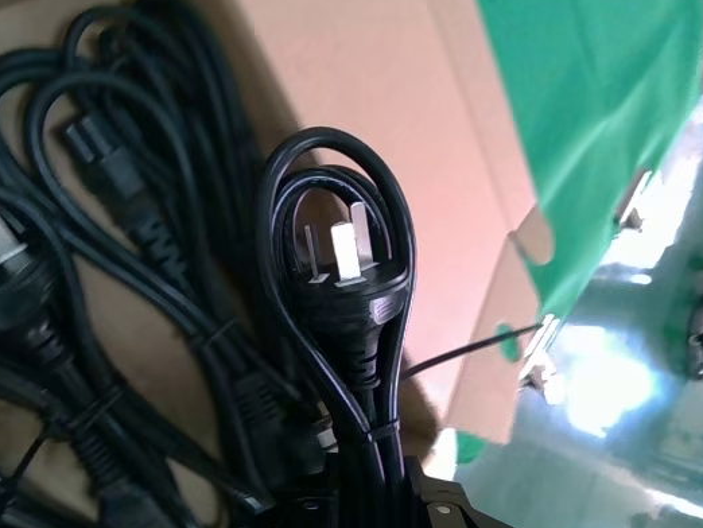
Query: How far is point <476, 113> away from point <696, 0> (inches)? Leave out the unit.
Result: 17.4
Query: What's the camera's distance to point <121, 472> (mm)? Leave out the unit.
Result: 199
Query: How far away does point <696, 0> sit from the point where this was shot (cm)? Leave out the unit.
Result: 59.4
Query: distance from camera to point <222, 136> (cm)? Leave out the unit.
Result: 19.2
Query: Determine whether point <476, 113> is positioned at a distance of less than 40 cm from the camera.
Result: yes
